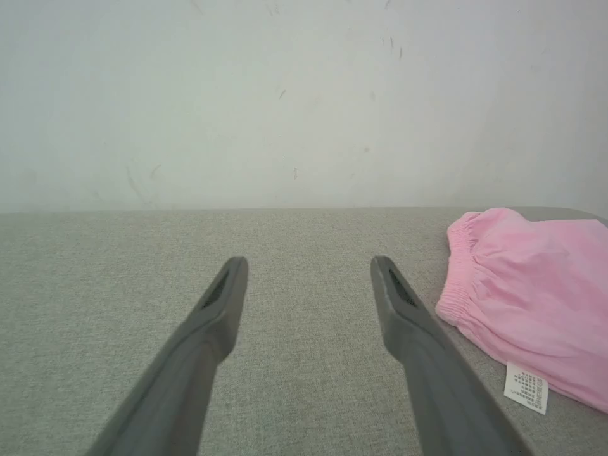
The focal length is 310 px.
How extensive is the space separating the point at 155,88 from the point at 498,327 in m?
0.51

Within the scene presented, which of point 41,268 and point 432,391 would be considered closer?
point 432,391

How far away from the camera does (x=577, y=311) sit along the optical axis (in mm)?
233

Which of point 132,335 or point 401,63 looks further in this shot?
point 401,63

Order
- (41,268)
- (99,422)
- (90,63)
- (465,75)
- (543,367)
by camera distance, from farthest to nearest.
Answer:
1. (465,75)
2. (90,63)
3. (41,268)
4. (543,367)
5. (99,422)

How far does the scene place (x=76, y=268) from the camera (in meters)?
0.28

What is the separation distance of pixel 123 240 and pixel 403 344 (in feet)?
1.06

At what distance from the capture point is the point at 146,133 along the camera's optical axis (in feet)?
1.61

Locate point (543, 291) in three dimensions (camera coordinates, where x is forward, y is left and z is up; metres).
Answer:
(0.247, -0.205, -0.054)

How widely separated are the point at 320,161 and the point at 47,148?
42.3cm

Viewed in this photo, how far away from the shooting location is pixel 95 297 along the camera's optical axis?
24.6 centimetres

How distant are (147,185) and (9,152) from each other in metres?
0.19

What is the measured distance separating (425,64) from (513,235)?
13.79 inches

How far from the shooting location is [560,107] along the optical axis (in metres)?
0.58

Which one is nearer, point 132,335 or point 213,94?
point 132,335

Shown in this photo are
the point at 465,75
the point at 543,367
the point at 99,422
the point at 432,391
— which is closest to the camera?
the point at 432,391

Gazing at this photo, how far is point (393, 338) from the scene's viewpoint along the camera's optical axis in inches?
3.21

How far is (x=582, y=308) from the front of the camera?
0.770 ft

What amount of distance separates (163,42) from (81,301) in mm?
364

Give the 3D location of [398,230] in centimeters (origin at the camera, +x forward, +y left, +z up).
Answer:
(38.5, -11.9, -0.3)

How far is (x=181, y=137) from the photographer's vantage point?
502mm

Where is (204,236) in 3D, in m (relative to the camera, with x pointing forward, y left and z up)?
(0.338, 0.106, -0.010)

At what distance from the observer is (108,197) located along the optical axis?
0.53 metres
